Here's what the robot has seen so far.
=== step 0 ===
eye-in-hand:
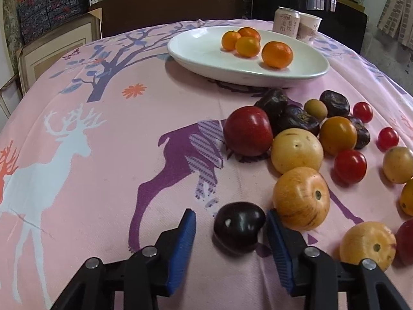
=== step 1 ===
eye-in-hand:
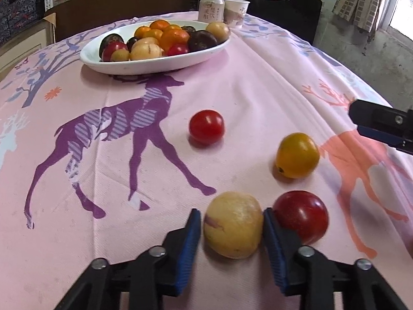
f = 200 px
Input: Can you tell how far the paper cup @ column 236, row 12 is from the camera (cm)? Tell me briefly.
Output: Measured from the camera, the paper cup @ column 236, row 12 is 40 cm away.
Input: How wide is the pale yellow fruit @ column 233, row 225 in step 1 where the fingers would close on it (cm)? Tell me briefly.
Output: For the pale yellow fruit @ column 233, row 225 in step 1, the width is 3 cm.
